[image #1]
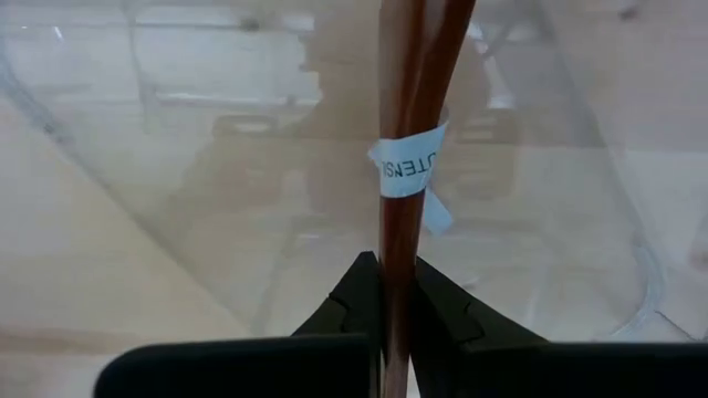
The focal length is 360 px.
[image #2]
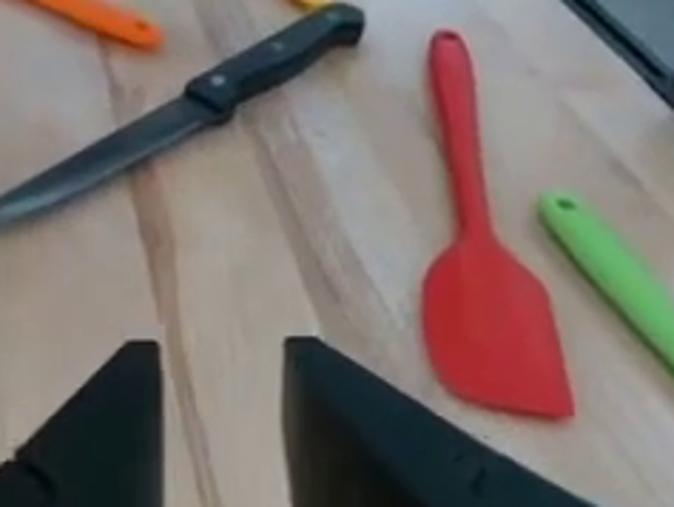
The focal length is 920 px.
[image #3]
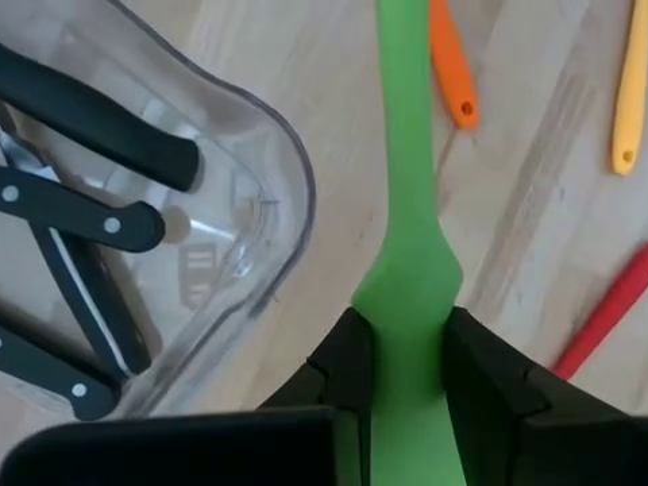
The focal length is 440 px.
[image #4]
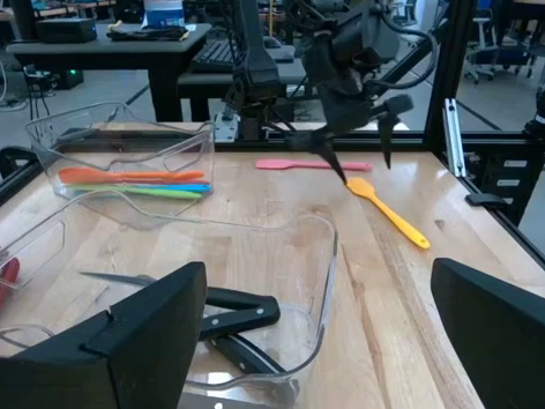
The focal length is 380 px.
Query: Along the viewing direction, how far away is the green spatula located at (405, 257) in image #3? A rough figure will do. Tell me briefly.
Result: 8 cm from the camera.
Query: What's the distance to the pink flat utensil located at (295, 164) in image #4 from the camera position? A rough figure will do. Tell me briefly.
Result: Around 66 cm.
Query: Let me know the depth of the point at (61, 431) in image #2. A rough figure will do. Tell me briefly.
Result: About 8 cm.
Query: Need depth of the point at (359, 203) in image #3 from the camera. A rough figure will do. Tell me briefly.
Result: 22 cm.
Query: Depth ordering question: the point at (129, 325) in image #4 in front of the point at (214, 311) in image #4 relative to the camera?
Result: yep
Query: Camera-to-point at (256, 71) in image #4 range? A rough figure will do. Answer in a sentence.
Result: The point at (256, 71) in image #4 sits about 65 cm away.
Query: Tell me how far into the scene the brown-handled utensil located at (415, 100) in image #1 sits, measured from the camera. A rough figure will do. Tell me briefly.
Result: 6 cm.
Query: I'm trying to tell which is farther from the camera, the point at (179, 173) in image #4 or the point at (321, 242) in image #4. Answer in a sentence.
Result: I think the point at (179, 173) in image #4.
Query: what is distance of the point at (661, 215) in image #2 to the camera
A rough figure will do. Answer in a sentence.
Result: The point at (661, 215) in image #2 sits about 34 cm away.
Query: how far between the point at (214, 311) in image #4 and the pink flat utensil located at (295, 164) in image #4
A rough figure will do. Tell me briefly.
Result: Somewhere around 37 cm.
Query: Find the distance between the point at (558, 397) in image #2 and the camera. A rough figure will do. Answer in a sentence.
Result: I'd say 26 cm.
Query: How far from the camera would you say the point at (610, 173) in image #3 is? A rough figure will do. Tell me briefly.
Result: Looks like 24 cm.
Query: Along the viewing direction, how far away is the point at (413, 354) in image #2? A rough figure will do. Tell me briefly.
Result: Estimated at 26 cm.
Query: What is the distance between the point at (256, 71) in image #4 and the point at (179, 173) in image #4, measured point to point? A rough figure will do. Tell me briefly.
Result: Estimated: 23 cm.
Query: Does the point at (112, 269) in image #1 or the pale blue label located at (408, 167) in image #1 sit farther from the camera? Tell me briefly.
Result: The point at (112, 269) in image #1, I'd say.
